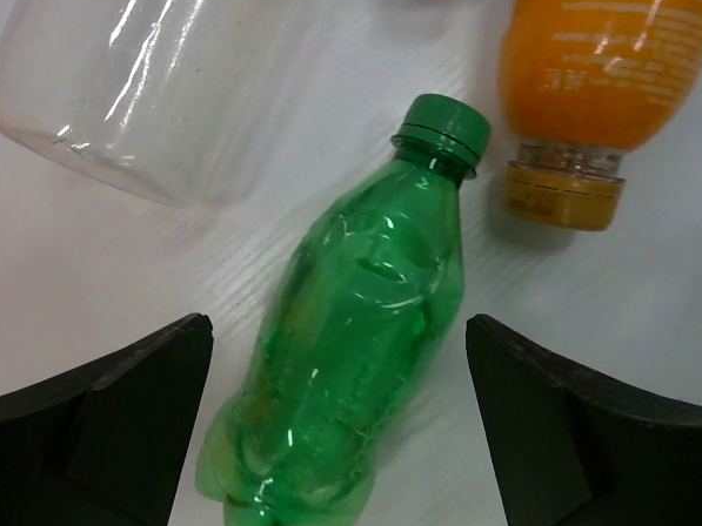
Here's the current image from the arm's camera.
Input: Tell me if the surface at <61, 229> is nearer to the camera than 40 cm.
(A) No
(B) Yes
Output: B
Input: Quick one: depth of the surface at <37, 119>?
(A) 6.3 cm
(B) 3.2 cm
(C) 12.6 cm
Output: C
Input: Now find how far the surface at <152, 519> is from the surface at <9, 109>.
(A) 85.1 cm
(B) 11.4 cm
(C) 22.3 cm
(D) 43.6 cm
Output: B
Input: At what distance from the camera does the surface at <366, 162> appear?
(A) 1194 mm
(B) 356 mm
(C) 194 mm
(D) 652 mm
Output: C
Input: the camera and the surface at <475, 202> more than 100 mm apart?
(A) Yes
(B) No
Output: A
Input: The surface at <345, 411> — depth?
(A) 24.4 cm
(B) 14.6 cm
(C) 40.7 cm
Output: B
